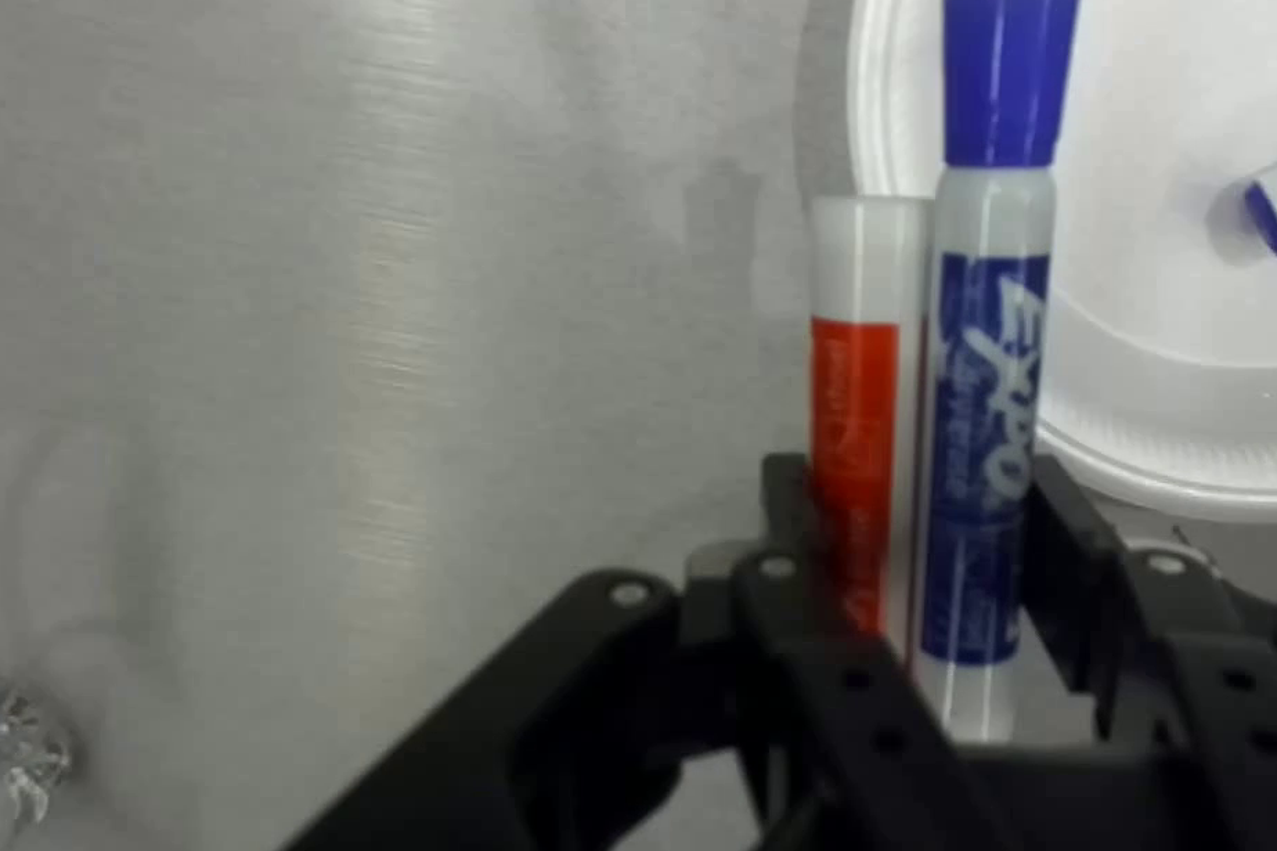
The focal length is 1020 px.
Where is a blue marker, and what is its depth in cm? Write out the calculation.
Position in the image: (1006, 22)
Edges: (927, 339), (1042, 350)
Size in the image = sqrt((1042 - 927)^2 + (350 - 339)^2) = 116 px
Actual size: about 1.6 cm
Depth = focal length * actual size / size in the image = 1020 * 1.6 / 116 = 14.1 cm
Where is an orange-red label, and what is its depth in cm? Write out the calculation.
Position in the image: (852, 348)
Edges: (812, 473), (892, 476)
Size in the image = sqrt((892 - 812)^2 + (476 - 473)^2) = 80 px
Actual size: about 1.2 cm
Depth = focal length * actual size / size in the image = 1020 * 1.2 / 80 = 15.3 cm
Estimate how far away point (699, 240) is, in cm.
27.9
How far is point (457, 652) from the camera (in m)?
0.335
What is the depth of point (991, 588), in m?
0.152
